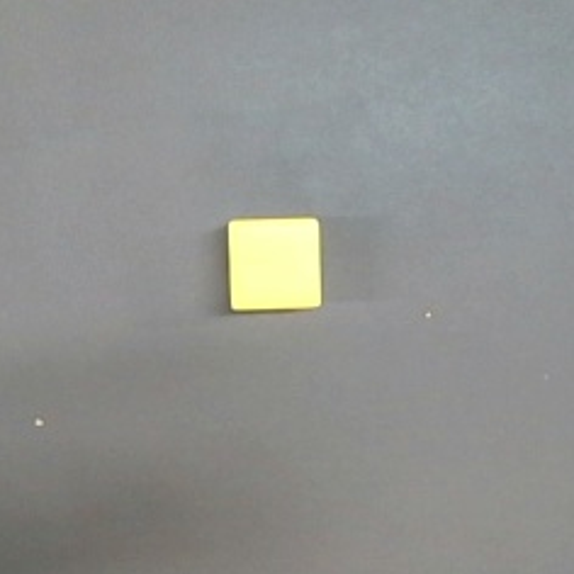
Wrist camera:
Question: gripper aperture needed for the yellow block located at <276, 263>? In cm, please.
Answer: 5.2 cm

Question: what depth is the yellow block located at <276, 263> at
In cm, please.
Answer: 51.7 cm

